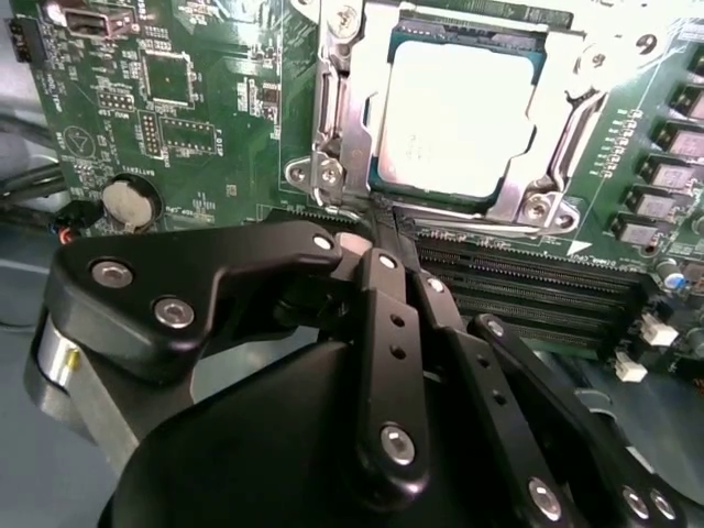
The depth at the point at [23, 80] is 167mm.
Measured from the camera, the point at [366, 149] is 138mm away.
From the viewpoint of this photo, the point at [151, 165] is 164mm away.
The estimated depth of the point at [496, 308] from the camera is 174mm.
The point at [242, 207] has a depth from the camera of 168mm.
The range from the camera to the point at [180, 37] is 135mm.
